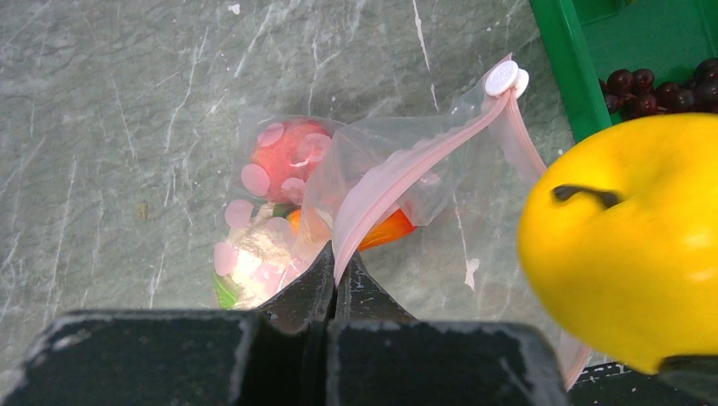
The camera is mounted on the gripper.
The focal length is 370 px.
the point at column 646, row 20 observed depth ... 0.369 metres
less depth (the point at column 92, row 346 vs the point at column 105, row 169) ... the point at column 92, row 346
further back: the point at column 488, row 216 or the point at column 687, row 139 ... the point at column 488, row 216
the point at column 57, row 65 observed depth ... 0.369 metres
